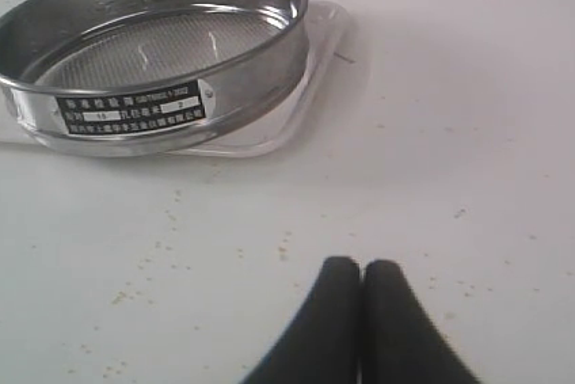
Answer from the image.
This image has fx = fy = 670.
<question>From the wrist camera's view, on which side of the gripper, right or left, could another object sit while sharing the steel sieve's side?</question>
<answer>Left.</answer>
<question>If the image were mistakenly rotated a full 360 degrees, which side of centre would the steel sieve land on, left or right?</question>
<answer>Left.</answer>
